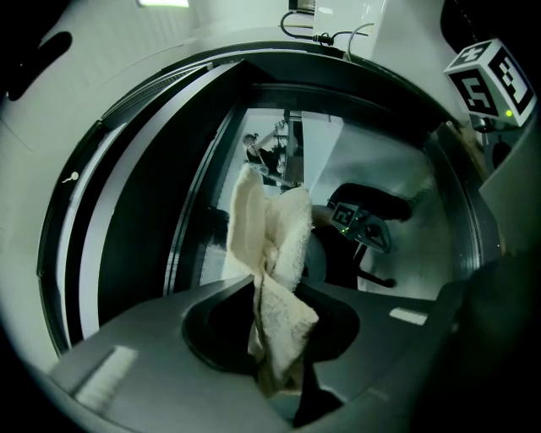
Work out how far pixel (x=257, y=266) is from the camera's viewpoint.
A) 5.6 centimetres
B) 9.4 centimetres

B) 9.4 centimetres

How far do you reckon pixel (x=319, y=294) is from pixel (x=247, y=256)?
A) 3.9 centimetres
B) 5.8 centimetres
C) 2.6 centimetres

B) 5.8 centimetres

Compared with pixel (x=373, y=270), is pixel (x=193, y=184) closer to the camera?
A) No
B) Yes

B) Yes

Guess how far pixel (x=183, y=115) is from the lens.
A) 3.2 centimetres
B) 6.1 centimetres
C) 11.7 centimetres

C) 11.7 centimetres

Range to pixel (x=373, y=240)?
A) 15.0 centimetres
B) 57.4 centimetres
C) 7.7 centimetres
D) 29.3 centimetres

D) 29.3 centimetres

